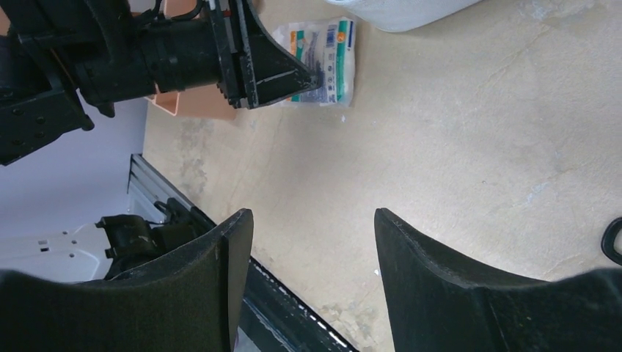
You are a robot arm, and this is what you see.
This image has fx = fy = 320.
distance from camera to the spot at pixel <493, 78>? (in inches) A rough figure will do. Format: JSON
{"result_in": 10}
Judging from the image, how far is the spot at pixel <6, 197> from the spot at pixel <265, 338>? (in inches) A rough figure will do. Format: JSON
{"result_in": 22}
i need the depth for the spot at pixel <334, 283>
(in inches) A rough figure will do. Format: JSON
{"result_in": 15}
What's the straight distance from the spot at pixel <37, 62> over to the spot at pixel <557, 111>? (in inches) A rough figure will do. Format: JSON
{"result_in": 14}
